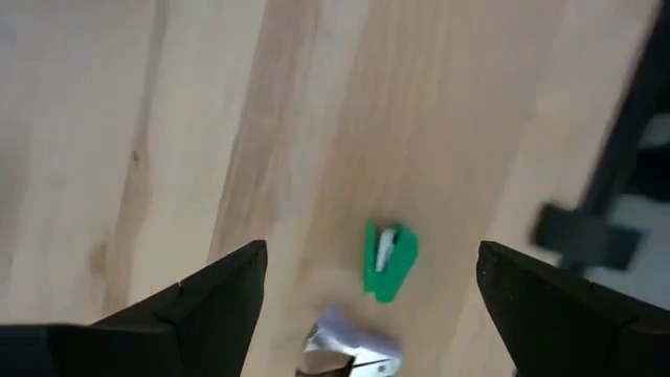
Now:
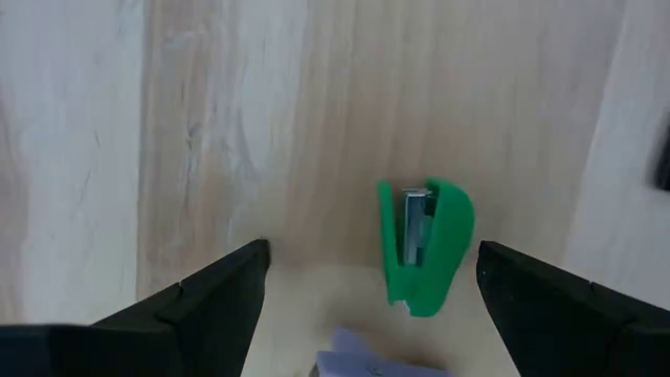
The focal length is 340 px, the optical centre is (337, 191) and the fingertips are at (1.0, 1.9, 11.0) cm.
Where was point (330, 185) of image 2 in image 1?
[338, 214]
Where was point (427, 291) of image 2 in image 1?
[387, 287]
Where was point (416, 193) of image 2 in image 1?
[388, 229]
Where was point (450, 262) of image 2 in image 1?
[402, 271]
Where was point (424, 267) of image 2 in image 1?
[387, 273]
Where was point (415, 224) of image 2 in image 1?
[386, 246]
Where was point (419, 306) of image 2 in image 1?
[382, 296]
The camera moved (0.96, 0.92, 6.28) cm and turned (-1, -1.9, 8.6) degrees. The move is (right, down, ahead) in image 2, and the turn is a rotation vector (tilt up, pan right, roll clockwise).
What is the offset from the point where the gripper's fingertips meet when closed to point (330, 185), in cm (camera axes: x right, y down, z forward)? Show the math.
Same point in image 1: (338, 214)
Lens distortion: small
Without the rotation = (338, 214) rotated by (1, 1.9, -8.6) degrees = (352, 207)
Shift in x = 352 − 330 = 22 px
Pixels from centre = 352 − 337 = 15 px
Depth = (focal length × move right − pixels from centre × move ahead) / shift = (340 × 0.96 − 15 × 6.28) / 22 = (326.4 − 94.2) / 22 = 232.2 / 22 = 10.6 cm
Right of the camera = (x − centre x) × depth / focal length = (330 − 337) × 10.6 / 340 = -0.2 cm
Down from the camera = (y − centre y) × depth / focal length = (185 − 191) × 10.6 / 340 = -0.2 cm
Offset = (right, down, depth) − fingertips = (-0.2, -0.2, 10.6) − (1.0, 1.9, 11.0) = (-1.2, -2.1, -0.4) cm
Between the fingers? no
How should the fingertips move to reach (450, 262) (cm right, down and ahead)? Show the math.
Same point in image 1: (402, 271)
Lens distortion: small
Without the rotation = (402, 271) rotated by (1, 1.9, -8.6) degrees = (424, 254)
Shift in x = 424 − 450 = -26 px
Pixels from centre = 424 − 337 = 87 px
Depth = (focal length × move right − pixels from centre × move ahead) / shift = (340 × 0.96 − 87 × 6.28) / (-26) = (326.4 − 546.36) / (-26) = -219.96 / (-26) = 8.5 cm
Right of the camera = (x − centre x) × depth / focal length = (450 − 337) × 8.5 / 340 = 2.8 cm
Down from the camera = (y − centre y) × depth / focal length = (262 − 191) × 8.5 / 340 = 1.8 cm
Offset = (right, down, depth) − fingertips = (2.8, 1.8, 8.5) − (1.0, 1.9, 11.0) = (1.8, -0.1, -2.5) cm
Between the fingers? yes
